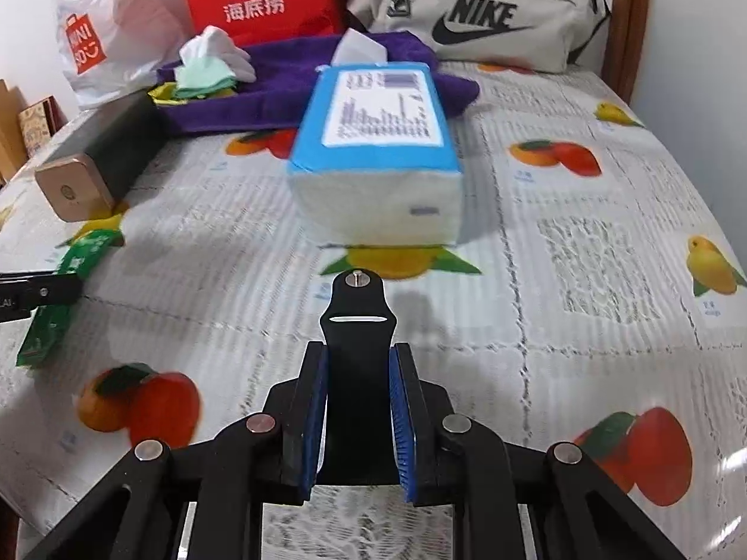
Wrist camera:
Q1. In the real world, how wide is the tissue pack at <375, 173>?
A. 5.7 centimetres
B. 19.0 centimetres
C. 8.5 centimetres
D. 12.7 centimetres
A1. C

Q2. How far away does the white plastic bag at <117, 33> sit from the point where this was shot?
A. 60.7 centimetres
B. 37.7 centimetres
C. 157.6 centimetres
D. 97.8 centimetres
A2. B

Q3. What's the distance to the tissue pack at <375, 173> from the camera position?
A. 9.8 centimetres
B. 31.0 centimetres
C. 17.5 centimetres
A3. C

